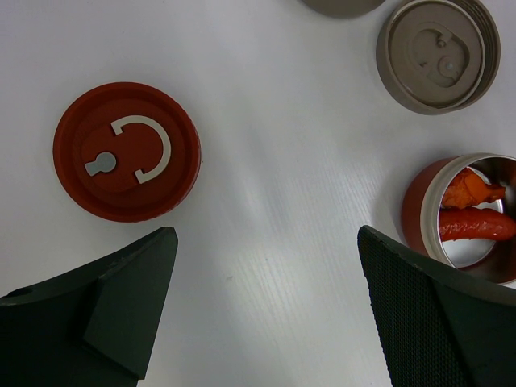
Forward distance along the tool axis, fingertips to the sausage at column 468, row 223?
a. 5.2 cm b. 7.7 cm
b
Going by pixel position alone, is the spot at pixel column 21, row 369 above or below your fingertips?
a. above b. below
b
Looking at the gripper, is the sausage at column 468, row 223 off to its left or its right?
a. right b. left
a
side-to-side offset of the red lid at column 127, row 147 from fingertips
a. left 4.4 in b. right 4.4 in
a
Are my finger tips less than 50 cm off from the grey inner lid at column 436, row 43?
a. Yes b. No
a
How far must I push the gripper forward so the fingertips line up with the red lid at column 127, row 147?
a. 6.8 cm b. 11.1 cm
b
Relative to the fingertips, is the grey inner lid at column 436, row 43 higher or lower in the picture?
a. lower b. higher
b
